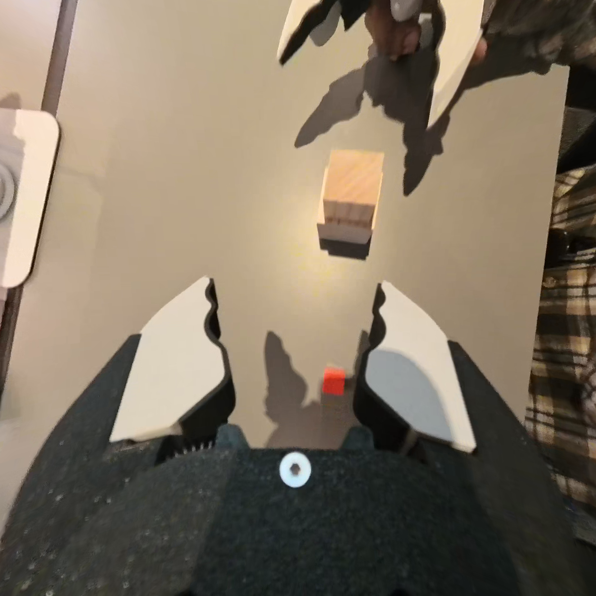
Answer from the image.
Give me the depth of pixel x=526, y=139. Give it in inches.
I'd say 9.8 inches.
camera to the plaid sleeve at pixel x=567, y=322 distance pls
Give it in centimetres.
Depth: 25.9 centimetres.
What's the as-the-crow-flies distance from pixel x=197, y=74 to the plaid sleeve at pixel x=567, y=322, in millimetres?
495 millimetres or so.
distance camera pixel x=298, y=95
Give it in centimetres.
28.1 centimetres or so.
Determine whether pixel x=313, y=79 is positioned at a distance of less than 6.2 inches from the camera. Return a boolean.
false
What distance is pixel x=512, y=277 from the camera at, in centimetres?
Around 24.4 centimetres.
